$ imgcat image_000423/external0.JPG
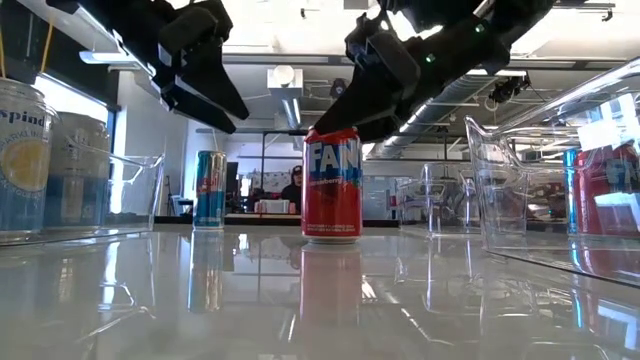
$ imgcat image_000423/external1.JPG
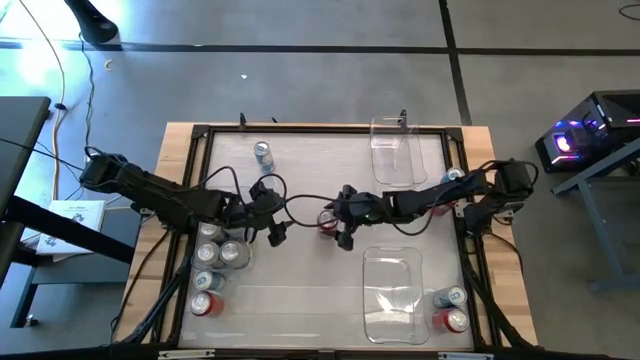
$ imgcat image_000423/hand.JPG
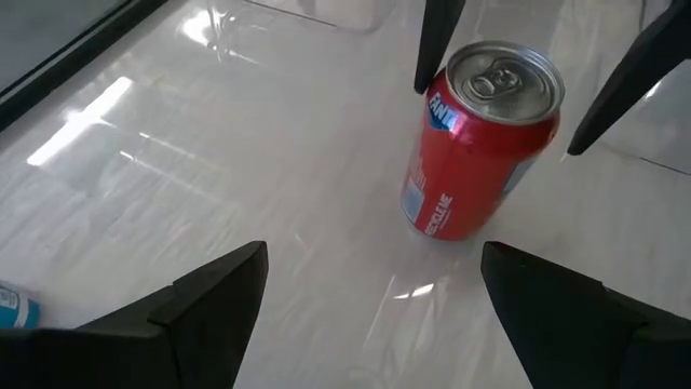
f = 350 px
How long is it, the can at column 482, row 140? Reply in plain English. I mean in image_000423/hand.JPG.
around 12.1 centimetres
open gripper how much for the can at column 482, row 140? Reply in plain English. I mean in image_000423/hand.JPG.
It measures about 6.2 centimetres.
